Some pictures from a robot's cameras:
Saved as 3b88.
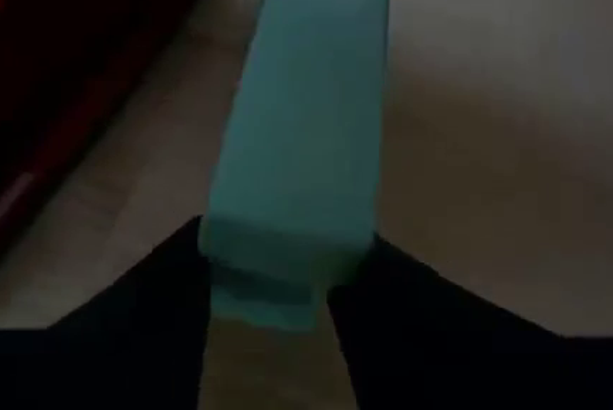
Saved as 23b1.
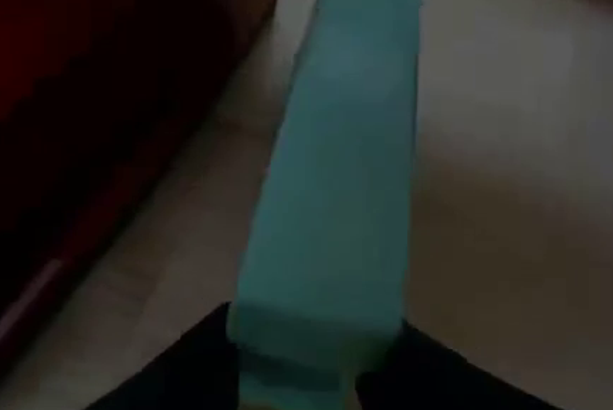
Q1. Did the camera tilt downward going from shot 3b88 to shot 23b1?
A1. no

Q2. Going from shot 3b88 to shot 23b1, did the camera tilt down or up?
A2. up

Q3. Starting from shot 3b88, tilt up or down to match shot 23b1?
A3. up

